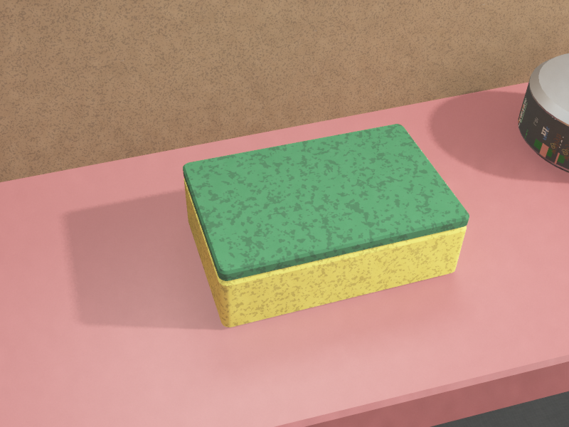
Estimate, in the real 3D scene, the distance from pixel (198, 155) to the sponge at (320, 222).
Approximately 0.117 meters.
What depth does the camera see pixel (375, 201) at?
Approximately 0.316 meters.
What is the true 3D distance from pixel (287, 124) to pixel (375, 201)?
Approximately 0.117 meters.
